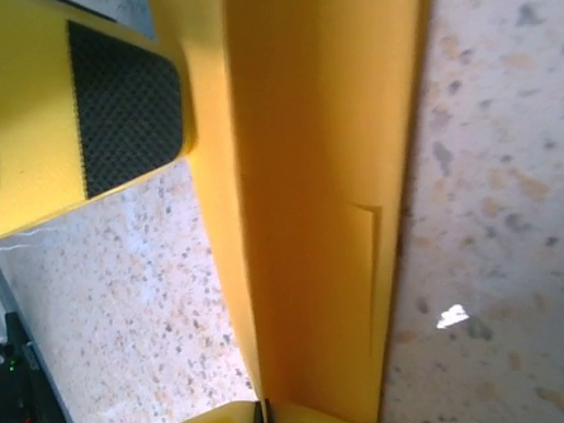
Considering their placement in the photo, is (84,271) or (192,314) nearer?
(192,314)

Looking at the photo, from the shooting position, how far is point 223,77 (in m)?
0.09

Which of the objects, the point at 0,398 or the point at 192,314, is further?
the point at 0,398

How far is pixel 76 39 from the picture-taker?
0.08 metres

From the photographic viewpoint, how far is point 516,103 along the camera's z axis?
5.8 cm

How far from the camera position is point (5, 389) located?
367 millimetres

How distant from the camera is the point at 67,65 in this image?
0.262ft

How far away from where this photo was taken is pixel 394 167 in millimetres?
71

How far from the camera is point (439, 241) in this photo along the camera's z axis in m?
0.07

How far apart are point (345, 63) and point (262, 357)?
0.178ft

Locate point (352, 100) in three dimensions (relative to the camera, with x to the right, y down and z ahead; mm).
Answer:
(10, -16, 74)

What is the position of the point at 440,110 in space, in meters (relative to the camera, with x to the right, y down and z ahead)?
(0.020, -0.013, 0.066)

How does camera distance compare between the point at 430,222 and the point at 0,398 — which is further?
the point at 0,398

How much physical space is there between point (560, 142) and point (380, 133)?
0.92 inches

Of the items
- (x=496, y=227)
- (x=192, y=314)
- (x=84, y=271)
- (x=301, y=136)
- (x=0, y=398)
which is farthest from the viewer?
(x=0, y=398)

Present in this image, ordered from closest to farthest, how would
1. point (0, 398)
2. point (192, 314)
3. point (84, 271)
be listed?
point (192, 314), point (84, 271), point (0, 398)

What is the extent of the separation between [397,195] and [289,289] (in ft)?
0.09

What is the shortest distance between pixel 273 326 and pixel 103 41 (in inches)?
2.23

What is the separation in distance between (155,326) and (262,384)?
3.00 inches

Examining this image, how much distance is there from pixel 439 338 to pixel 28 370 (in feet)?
1.31

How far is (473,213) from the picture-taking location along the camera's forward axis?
0.06 metres

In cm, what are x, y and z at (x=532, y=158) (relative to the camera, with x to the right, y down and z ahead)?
(2.8, -0.6, 5.7)

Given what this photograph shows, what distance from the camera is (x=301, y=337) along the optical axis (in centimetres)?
8.9
